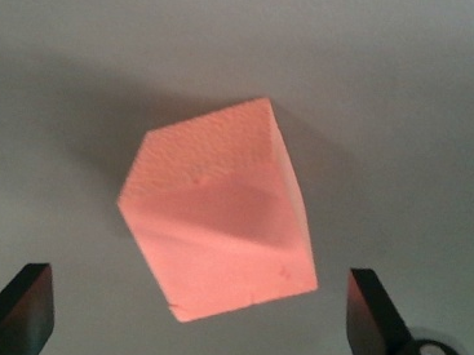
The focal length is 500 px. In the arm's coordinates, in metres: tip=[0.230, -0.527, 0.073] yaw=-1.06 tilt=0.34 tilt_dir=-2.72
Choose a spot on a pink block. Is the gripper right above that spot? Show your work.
Pink block: pixel (212, 208)
Where the gripper would land: (206, 242)
Error right in the picture ≈ 0.003 m
Error up in the picture ≈ 0.016 m
Picture right, in the arm's axes = (cos(yaw), sin(yaw)) = (cos(-1.06), sin(-1.06)) = (0.489, -0.872)
Picture up, in the arm's axes = (-sin(yaw), cos(yaw)) = (0.872, 0.489)
Move = error right × picture right + error up × picture up = 0.003 × (0.489, -0.872) + 0.016 × (0.872, 0.489) = (0.015, 0.005) m
Goal = tip + move = (0.230, -0.527) + (0.015, 0.005) = (0.245, -0.522) m
Distance to move = √(0.015² + 0.005²) = 0.016 m
Lined up (within 0.02 m)? 0.016 < 0.02, so yes
